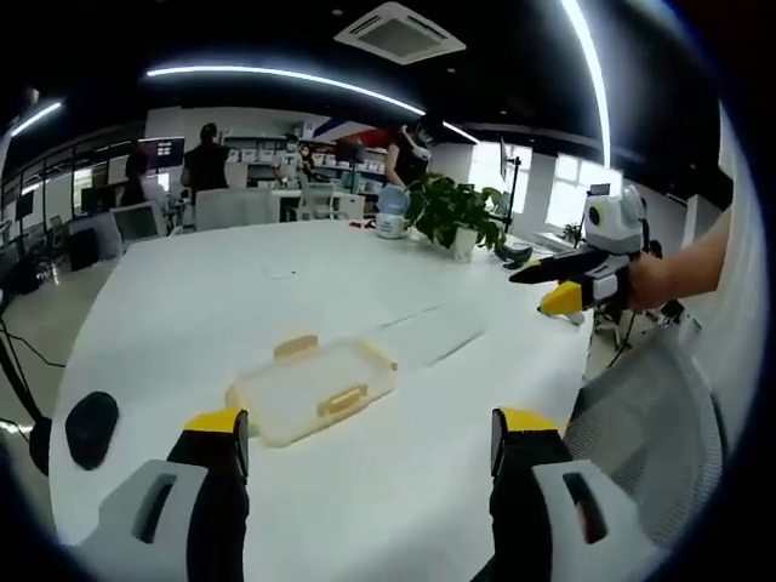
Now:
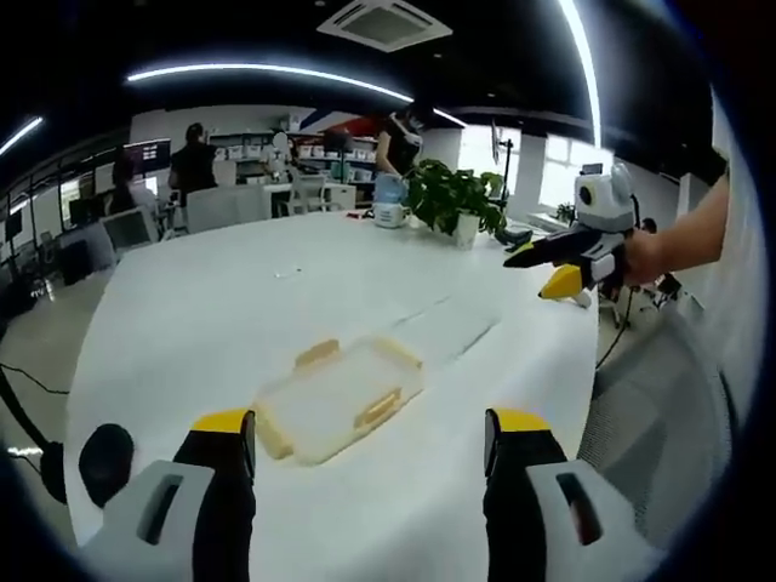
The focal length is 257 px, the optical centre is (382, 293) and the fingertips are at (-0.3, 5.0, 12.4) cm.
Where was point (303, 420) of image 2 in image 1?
[274, 406]
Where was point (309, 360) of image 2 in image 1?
[288, 353]
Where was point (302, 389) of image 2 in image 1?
[279, 379]
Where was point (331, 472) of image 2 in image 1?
[296, 455]
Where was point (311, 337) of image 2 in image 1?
[294, 333]
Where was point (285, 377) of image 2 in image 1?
[264, 366]
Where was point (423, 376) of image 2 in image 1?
[396, 377]
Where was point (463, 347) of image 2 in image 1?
[441, 354]
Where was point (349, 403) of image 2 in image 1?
[320, 394]
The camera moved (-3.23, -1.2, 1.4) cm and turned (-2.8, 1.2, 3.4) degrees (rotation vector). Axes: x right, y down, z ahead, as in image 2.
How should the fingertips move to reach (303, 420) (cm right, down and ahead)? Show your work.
Same point in image 1: (274, 406)
Lens distortion: too large to triangulate
Estimated depth ≈ 22.4 cm
Right of the camera ≈ -7.8 cm
Down from the camera ≈ 12.7 cm
Offset = (right, down, depth) - fingertips = (-7.8, 12.7, 22.4) - (-0.3, 5.0, 12.4) = (-7.5, 7.7, 10.0) cm
Would the fingertips close on that exact spot? no
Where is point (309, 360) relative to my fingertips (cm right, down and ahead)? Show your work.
Same point in image 1: (288, 353)
Lens distortion: too large to triangulate
Estimated depth ≈ 27.6 cm
Right of the camera ≈ -8.2 cm
Down from the camera ≈ 7.6 cm
Offset = (right, down, depth) - fingertips = (-8.2, 7.6, 27.6) - (-0.3, 5.0, 12.4) = (-7.9, 2.6, 15.2) cm
Would the fingertips close on that exact spot? no
